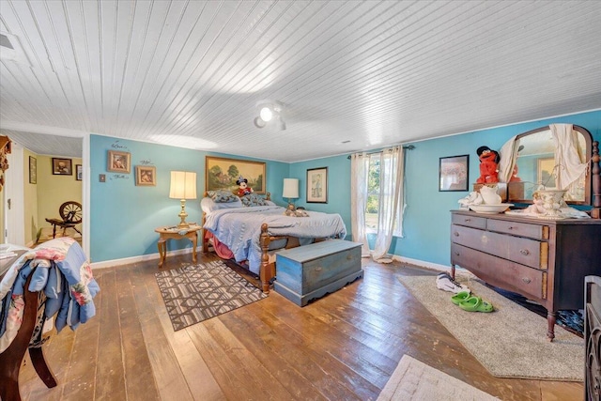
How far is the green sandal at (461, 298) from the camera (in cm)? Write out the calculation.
Opposite edges: (453, 303), (469, 292)
Real size ~ 21.7 cm
Size in pixels = sqrt((469 - 453)**2 + (303 - 292)**2) = 19 px
Focal length ~ 210 px
Depth = focal length * real size / size in pixels = 210 * 21.7 / 19 = 239.8 cm
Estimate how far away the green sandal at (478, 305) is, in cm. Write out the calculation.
Opposite edges: (458, 304), (493, 306)
Real size ~ 36.7 cm
Size in pixels = sqrt((493 - 458)**2 + (306 - 304)**2) = 35 px
Depth = focal length * real size / size in pixels = 210 * 36.7 / 35 = 220.2 cm
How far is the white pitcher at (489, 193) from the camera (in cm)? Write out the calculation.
Opposite edges: (481, 196), (500, 196)
Real size ~ 22.4 cm
Size in pixels = 500 - 481 = 19 px
Depth = focal length * real size / size in pixels = 210 * 22.4 / 19 = 247.6 cm
